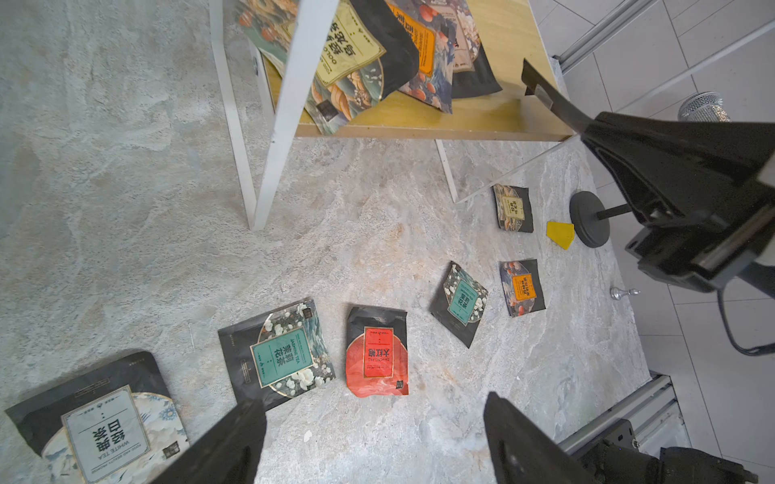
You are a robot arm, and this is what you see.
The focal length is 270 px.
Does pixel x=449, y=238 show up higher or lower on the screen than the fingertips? Higher
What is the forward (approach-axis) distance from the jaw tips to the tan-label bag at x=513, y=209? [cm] 37.2 cm
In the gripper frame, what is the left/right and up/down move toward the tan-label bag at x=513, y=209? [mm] Right 229 mm; down 55 mm
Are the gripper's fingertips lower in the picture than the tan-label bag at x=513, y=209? Yes
